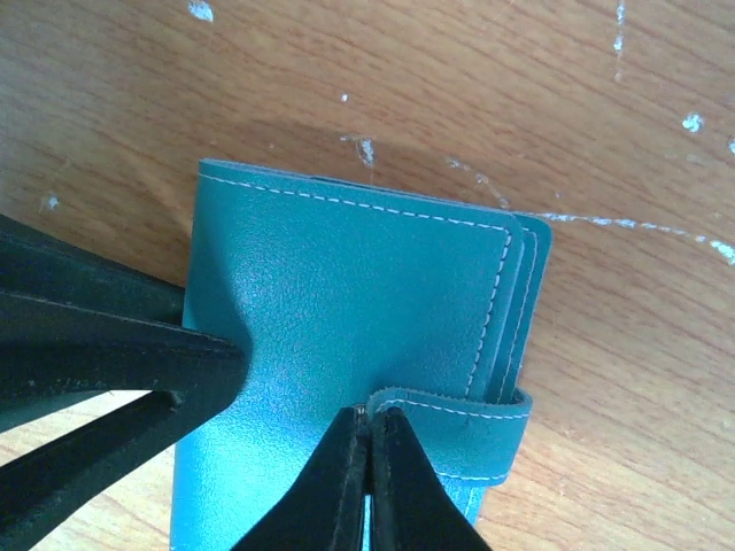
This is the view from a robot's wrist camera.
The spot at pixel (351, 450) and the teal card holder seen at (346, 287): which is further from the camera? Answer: the teal card holder seen at (346, 287)
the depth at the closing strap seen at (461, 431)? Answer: roughly 0.098 metres
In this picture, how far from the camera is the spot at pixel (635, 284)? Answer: roughly 0.109 metres
